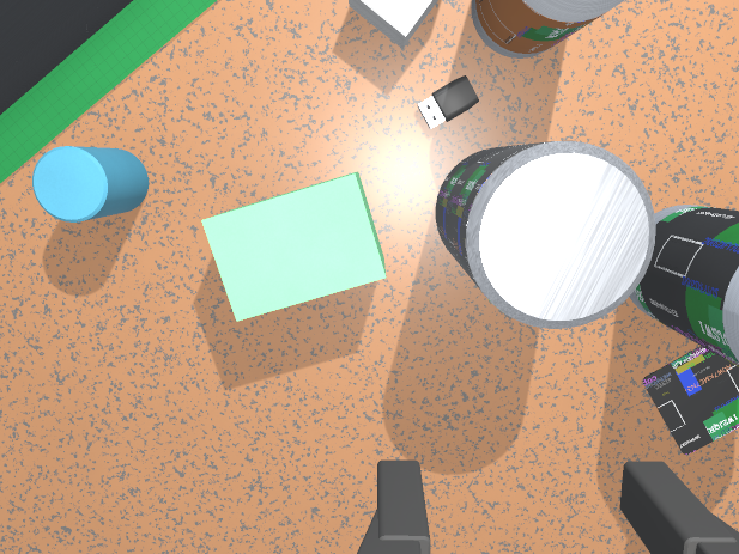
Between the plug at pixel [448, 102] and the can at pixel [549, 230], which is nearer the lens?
The can, by the look of it.

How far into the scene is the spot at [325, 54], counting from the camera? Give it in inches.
It's about 12.8 in away.

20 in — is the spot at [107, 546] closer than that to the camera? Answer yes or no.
Yes.

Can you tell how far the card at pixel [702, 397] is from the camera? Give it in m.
Close to 0.355 m.

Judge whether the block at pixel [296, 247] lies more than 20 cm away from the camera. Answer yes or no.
Yes.

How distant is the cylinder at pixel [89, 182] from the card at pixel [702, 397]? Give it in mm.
337 mm

